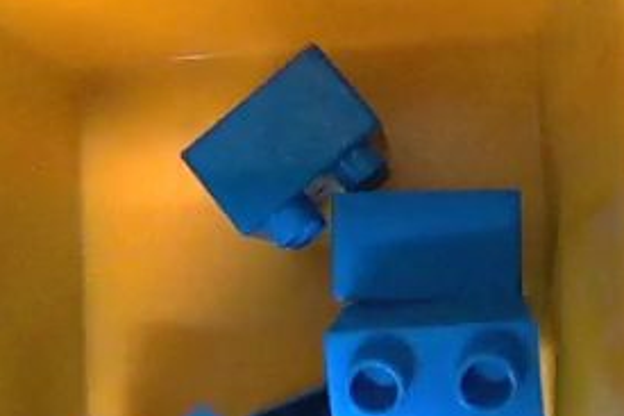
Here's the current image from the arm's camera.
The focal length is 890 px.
Check the length of the blue lego at (300,142).
Best guess, 1.2 in.
How wide does the blue lego at (300,142) measure?
Somewhere near 0.9 in.
Out of the blue lego at (300,142) and the blue brick at (432,380), which is closer in?
The blue brick is closer.
Guess how far the yellow-orange bin is from the lens.
6.2 in or so.
What is the direct line distance between the blue lego at (300,142) and the blue brick at (432,380)?
The distance is about 1.9 in.
